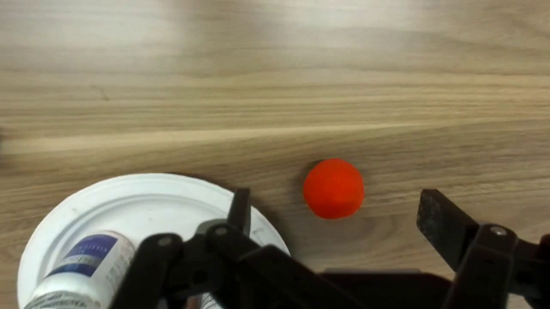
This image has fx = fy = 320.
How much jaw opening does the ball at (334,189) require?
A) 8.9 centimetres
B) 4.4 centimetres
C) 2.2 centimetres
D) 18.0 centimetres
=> B
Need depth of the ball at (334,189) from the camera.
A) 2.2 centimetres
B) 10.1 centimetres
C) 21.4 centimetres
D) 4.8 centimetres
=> C
